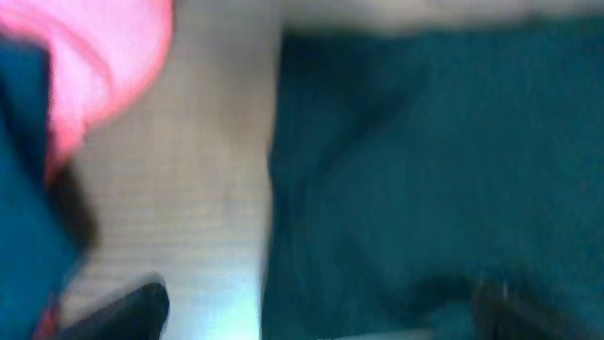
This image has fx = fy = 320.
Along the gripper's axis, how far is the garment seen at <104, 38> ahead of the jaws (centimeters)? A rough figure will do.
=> Still 20 cm.
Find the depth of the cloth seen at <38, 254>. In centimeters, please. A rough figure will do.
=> Depth: 21 cm.
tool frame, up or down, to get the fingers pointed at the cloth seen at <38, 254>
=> Go down.
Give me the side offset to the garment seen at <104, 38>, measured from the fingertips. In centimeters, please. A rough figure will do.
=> Something like 17 cm left.
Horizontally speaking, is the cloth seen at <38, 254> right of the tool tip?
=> No.
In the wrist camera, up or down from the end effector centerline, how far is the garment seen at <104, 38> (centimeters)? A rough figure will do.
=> Nudge it 6 cm up.
